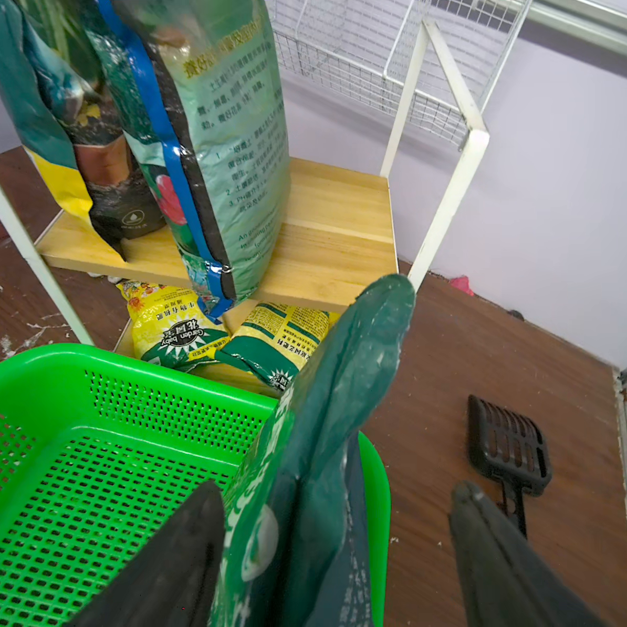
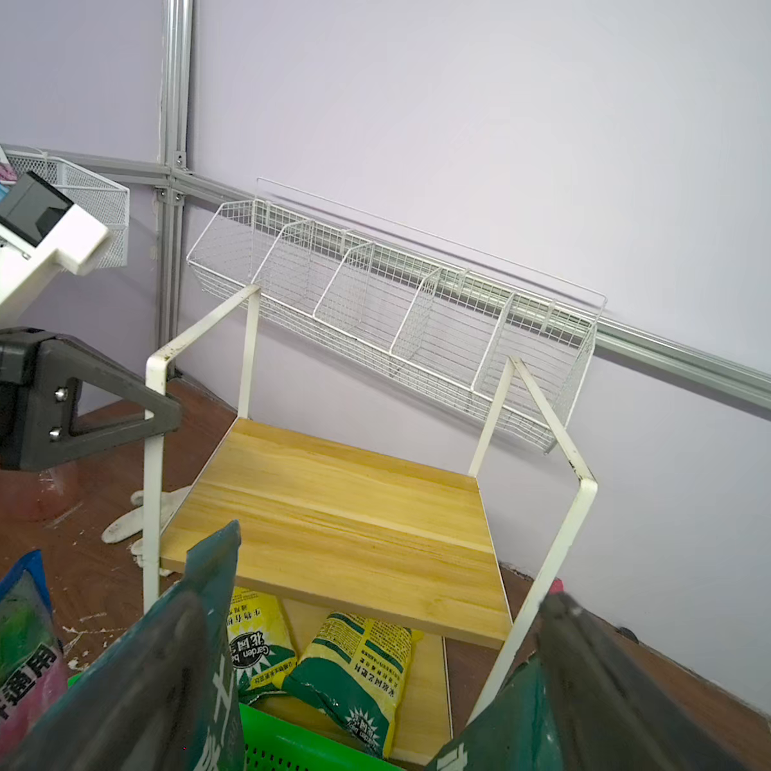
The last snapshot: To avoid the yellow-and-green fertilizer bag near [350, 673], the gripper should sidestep right.
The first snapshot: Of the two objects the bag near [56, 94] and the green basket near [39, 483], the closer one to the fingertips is the bag.
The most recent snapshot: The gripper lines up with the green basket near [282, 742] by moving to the left.
